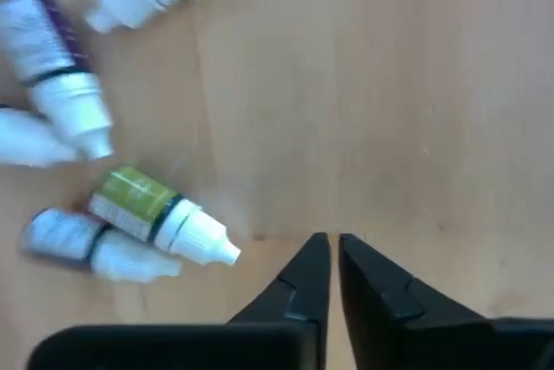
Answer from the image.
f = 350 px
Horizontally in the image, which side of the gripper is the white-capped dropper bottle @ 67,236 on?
left
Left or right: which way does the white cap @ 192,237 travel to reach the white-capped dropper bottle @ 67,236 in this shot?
left
